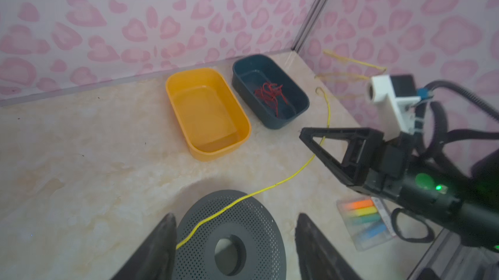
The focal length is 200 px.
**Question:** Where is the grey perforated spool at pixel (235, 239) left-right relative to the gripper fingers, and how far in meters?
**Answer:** Right 0.004 metres

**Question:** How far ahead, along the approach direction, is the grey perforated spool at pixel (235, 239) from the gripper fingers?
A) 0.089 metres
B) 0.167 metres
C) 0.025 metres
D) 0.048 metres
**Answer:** B)

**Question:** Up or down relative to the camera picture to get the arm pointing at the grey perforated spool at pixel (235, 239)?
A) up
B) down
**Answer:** B)

